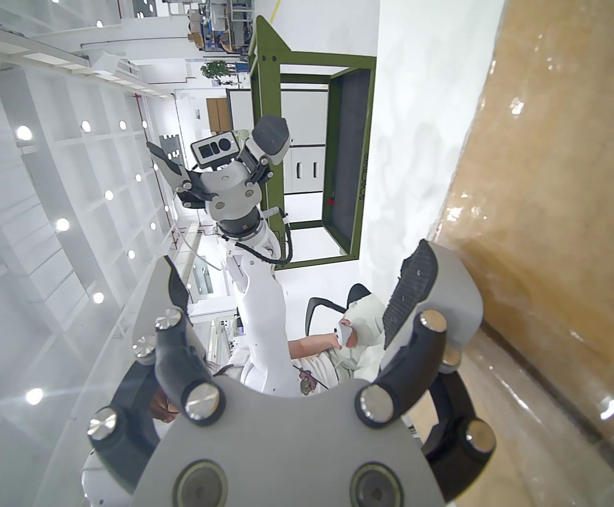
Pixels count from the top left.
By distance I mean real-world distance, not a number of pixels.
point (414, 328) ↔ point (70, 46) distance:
657.3 centimeters
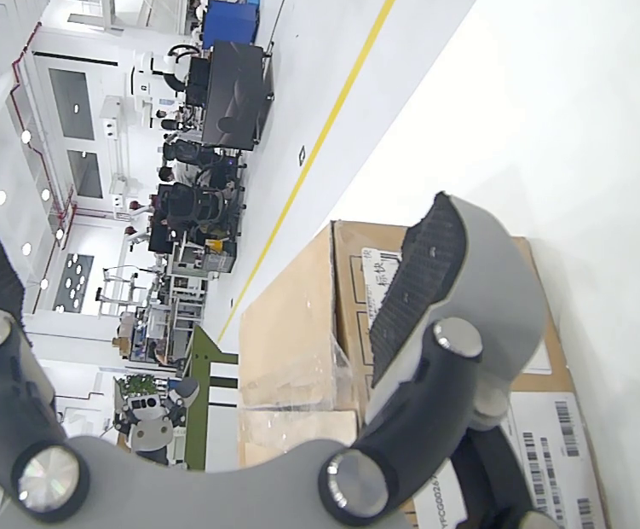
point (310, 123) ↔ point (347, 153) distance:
75.8 centimeters
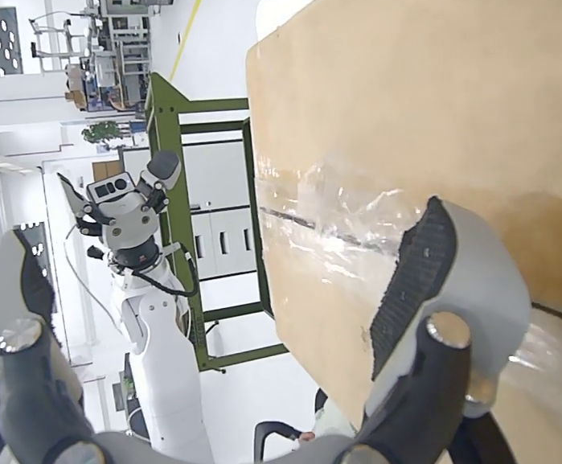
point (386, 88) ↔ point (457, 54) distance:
3.4 centimeters
